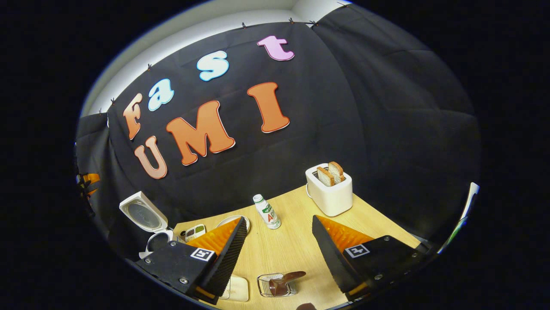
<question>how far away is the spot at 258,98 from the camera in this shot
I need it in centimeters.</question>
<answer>I'd say 67.8 cm.</answer>
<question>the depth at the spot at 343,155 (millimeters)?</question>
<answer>The camera is 864 mm from the spot at 343,155.</answer>
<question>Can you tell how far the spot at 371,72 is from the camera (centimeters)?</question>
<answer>Somewhere near 53.7 cm.</answer>
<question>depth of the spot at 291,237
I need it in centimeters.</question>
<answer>About 41.4 cm.</answer>
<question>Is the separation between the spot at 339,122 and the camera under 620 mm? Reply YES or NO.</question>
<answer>NO</answer>
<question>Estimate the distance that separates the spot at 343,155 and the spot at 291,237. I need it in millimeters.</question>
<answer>About 689 mm apart.</answer>
